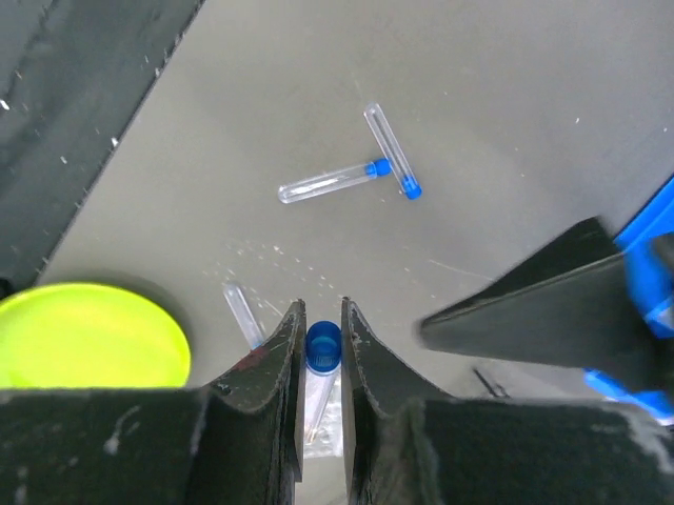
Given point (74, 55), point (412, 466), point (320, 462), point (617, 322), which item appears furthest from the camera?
point (320, 462)

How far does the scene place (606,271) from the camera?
13.7 centimetres

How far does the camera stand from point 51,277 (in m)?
0.298

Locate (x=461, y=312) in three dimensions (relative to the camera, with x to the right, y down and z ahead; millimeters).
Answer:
(46, 21, 152)

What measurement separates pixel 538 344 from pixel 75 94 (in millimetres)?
284

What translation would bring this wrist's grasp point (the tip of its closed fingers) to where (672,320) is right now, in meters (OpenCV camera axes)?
(0.128, 0.004, 0.002)

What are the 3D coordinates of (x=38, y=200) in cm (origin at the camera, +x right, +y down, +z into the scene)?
(-19.7, -3.7, 26.9)

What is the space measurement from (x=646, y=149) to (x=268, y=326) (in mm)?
395

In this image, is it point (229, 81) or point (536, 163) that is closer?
point (229, 81)

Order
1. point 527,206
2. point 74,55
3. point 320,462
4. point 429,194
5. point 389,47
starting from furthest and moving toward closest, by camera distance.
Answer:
1. point 320,462
2. point 527,206
3. point 429,194
4. point 389,47
5. point 74,55

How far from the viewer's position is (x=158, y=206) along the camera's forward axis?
0.965 feet

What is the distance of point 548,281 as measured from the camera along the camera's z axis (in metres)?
0.143

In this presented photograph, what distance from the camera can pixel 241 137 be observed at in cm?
28.7

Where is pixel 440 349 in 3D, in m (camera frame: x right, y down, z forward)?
(0.041, 0.037, 0.164)

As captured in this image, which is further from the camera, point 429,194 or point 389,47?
point 429,194

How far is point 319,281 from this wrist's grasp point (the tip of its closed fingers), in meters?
0.214

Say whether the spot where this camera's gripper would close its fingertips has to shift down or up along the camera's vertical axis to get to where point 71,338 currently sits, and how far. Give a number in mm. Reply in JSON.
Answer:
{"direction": "down", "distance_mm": 44}

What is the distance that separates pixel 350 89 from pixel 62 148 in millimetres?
192

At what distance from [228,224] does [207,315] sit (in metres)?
0.086

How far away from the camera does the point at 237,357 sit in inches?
14.96

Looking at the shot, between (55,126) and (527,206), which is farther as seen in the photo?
(527,206)

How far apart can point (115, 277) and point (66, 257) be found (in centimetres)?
3.5

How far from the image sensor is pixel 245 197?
1.011ft

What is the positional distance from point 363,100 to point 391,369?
251mm

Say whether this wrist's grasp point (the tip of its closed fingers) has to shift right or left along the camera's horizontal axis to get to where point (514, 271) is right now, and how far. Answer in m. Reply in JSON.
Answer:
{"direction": "right", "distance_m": 0.069}

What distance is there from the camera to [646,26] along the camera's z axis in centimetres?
32.8

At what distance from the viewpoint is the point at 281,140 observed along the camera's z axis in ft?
0.967
